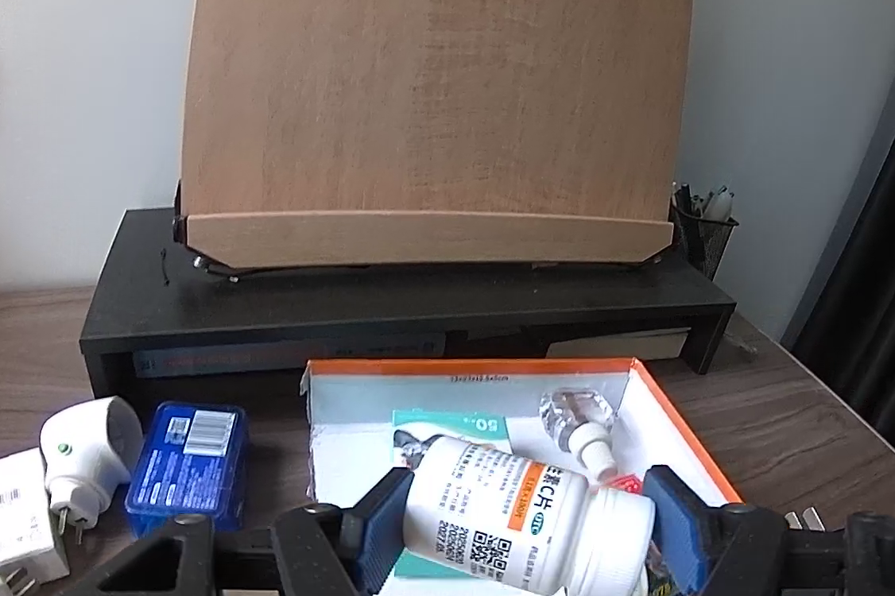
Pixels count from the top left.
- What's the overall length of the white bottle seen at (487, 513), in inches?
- Roughly 2.2 inches
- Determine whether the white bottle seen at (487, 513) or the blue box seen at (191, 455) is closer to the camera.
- The white bottle
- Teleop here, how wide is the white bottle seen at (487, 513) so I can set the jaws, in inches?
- Roughly 1.1 inches
